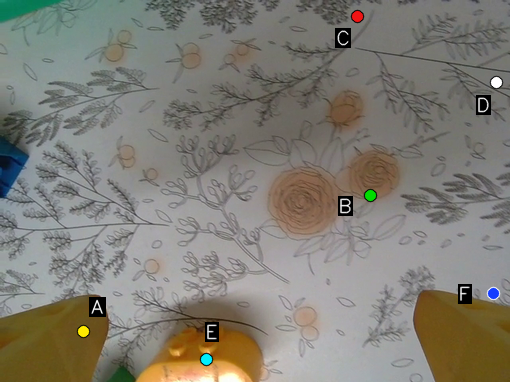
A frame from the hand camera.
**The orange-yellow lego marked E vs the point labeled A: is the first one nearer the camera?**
No.

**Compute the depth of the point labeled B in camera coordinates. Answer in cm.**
17.1

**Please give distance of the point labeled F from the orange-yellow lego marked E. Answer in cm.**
15.5

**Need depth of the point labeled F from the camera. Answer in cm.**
16.5

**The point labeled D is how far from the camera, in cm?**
16.3

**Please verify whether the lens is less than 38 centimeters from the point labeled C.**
Yes.

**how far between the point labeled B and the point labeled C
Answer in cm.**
10.0

